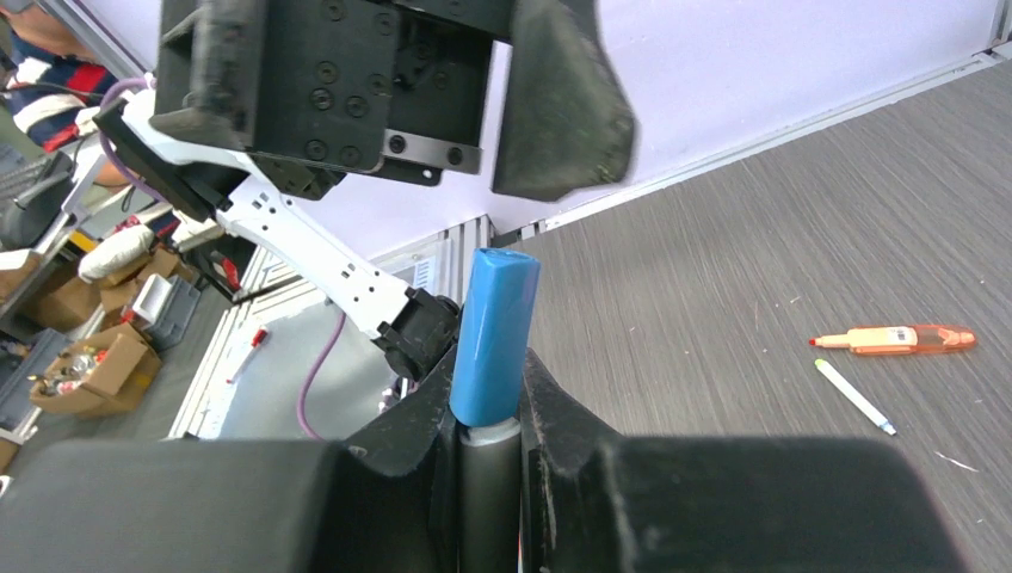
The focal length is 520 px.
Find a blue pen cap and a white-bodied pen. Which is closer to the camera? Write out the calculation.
Blue pen cap: pixel (486, 388), depth ≈ 9.1 cm
White-bodied pen: pixel (834, 376), depth ≈ 45.1 cm
Compare the depths: 9.1 < 45.1
Closer to the camera: blue pen cap
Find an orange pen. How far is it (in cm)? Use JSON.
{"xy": [929, 339], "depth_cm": 43.1}
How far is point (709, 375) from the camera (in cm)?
50.9
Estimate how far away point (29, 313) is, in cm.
337.1
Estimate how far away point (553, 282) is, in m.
0.69
